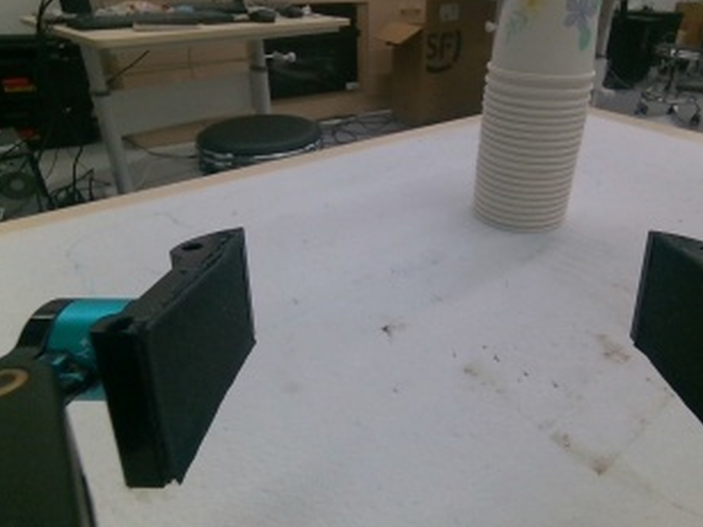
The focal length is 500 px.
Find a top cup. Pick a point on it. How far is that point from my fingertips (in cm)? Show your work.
Where the fingertips would meet: pixel (441, 284), depth ≈ 11.4 cm
Top cup: pixel (546, 40), depth ≈ 30.4 cm
Ahead = object depth − fingertip depth = 30.4 − 11.4 = 19.0 cm
Right of the fingertips ≈ 8.1 cm
Down from the fingertips ≈ -13.7 cm
Total distance = √(ahead² + right² + down²) = √(19.0² + 8.1² + (-13.7)²) = 24.8 cm
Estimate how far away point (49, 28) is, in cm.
131.7
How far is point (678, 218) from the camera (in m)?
0.389
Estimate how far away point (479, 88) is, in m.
2.726
